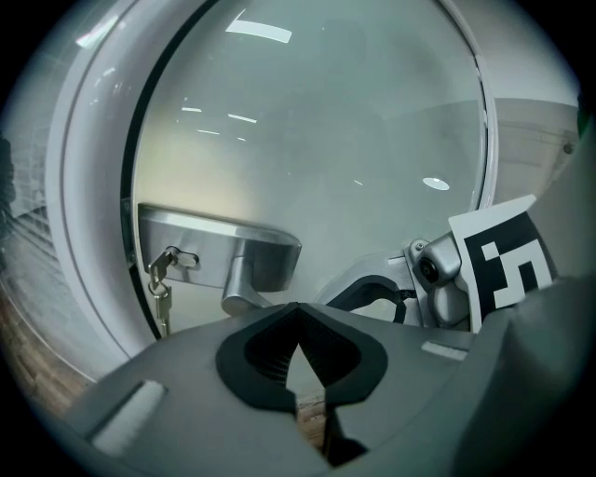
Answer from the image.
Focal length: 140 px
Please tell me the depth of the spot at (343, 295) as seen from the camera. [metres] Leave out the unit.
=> 0.114
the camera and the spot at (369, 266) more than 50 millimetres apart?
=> yes
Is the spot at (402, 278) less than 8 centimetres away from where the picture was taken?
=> no
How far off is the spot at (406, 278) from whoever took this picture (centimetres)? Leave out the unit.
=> 9.4
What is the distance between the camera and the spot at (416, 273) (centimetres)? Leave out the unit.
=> 8.8
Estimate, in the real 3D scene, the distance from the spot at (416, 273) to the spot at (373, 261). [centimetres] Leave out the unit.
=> 3.7
